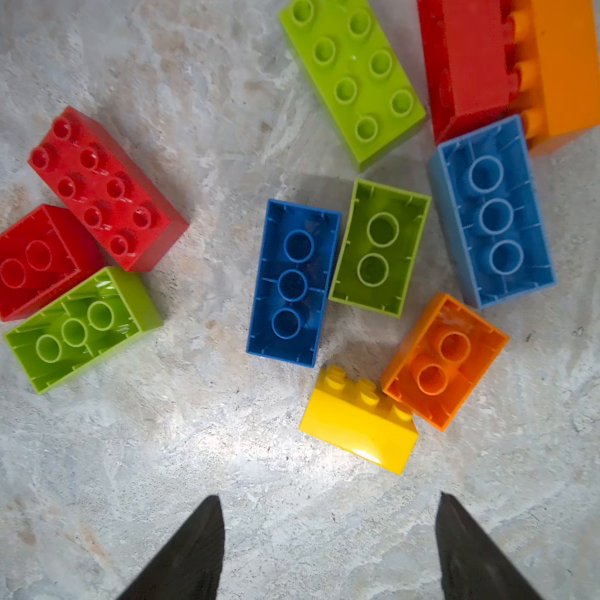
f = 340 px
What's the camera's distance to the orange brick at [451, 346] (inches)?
Somewhere near 5.9 in.
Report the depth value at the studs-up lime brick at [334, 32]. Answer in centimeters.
Around 13.2 cm.
